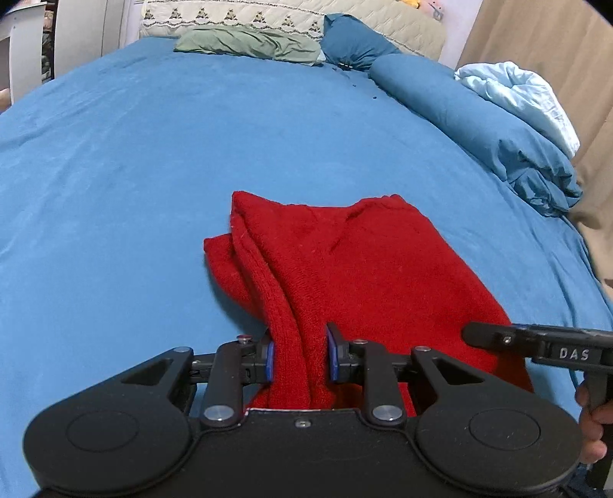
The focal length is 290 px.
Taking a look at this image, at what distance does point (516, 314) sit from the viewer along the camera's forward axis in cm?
26.8

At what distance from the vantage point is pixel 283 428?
0.189 ft

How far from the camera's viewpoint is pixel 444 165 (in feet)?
1.713

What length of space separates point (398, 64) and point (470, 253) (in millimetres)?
979

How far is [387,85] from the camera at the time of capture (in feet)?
3.079

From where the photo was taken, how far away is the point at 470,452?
0.139ft

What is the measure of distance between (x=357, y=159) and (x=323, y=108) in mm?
248

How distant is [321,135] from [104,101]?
426mm

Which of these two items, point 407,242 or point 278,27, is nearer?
point 407,242

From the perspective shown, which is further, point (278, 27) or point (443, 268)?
point (278, 27)

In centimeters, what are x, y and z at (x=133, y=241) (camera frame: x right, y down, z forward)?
(-13.5, -2.0, 19.7)

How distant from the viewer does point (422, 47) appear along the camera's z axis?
1.267m

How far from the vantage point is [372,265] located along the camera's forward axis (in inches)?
7.70

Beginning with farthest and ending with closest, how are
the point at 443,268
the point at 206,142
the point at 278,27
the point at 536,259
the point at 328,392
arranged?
1. the point at 278,27
2. the point at 536,259
3. the point at 206,142
4. the point at 443,268
5. the point at 328,392

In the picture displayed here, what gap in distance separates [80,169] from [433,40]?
1963 mm

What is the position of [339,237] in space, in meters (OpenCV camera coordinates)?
(0.025, -0.022, 0.203)

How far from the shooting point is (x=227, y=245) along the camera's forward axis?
188 mm

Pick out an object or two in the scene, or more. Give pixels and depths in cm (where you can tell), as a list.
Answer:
- folded red knit garment (356, 261): 19.5 cm
- rolled blue duvet (479, 115): 57.3 cm
- blue bed sheet (115, 192): 22.8 cm
- pale blue blanket (525, 92)
- blue pillow (356, 42): 113.4 cm
- green pillow (249, 42): 92.1 cm
